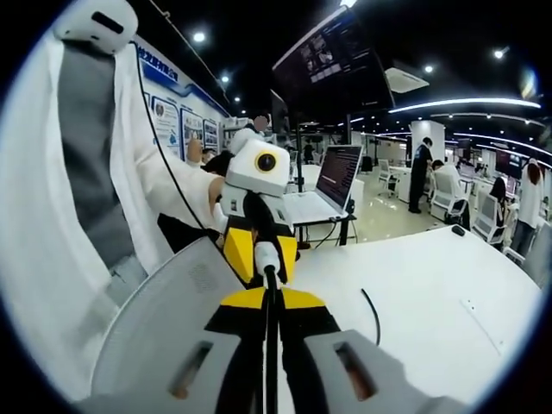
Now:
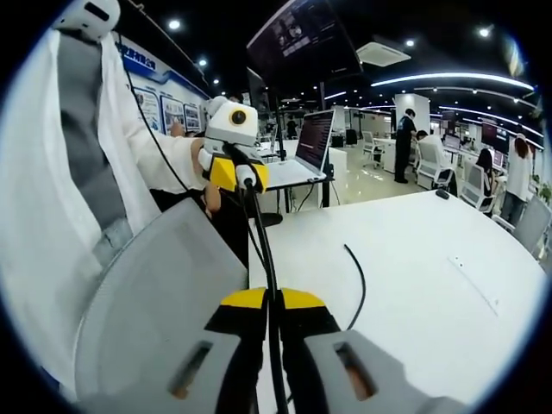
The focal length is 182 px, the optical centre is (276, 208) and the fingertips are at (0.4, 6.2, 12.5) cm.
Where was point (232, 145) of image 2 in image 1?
[256, 195]
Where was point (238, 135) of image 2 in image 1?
[264, 184]
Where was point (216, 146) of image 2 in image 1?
[236, 199]
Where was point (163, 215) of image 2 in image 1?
[178, 256]
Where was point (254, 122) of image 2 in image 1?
[285, 170]
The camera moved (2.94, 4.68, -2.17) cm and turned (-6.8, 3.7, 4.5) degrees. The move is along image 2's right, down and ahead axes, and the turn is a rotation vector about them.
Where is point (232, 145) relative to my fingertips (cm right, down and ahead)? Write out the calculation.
Same point in image 1: (256, 195)
Lens distortion: too large to triangulate
Depth ≈ 26.1 cm
Right of the camera ≈ -6.7 cm
Down from the camera ≈ -9.6 cm
Offset = (right, down, depth) − fingertips = (-6.7, -9.6, 26.1) − (0.4, 6.2, 12.5) = (-7.1, -15.8, 13.6) cm
If I closed now, would that point be between the fingertips? no
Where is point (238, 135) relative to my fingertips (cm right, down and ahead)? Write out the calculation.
Same point in image 1: (264, 184)
Lens distortion: too large to triangulate
Depth ≈ 26.0 cm
Right of the camera ≈ -5.8 cm
Down from the camera ≈ -11.1 cm
Offset = (right, down, depth) − fingertips = (-5.8, -11.1, 26.0) − (0.4, 6.2, 12.5) = (-6.2, -17.3, 13.5) cm
If I closed now, would that point be between the fingertips? no
